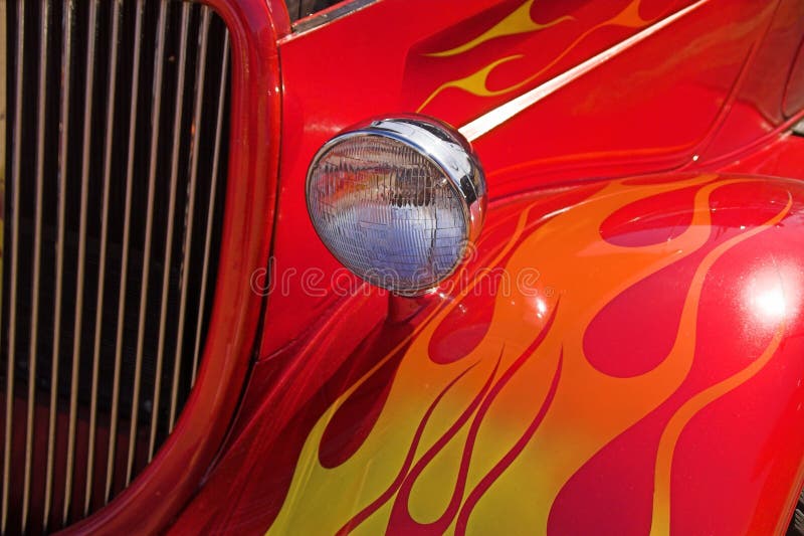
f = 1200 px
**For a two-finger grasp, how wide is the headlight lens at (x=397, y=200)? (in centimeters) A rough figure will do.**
Probably around 17 cm.

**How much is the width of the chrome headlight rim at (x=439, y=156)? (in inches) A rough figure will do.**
Maybe 7 in.

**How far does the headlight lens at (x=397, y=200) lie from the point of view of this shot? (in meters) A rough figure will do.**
It's 1.17 m away.

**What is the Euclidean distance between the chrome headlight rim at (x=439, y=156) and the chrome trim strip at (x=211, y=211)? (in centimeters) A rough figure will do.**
The distance is about 32 cm.

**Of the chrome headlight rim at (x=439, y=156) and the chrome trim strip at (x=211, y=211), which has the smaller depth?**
The chrome headlight rim is closer to the camera.

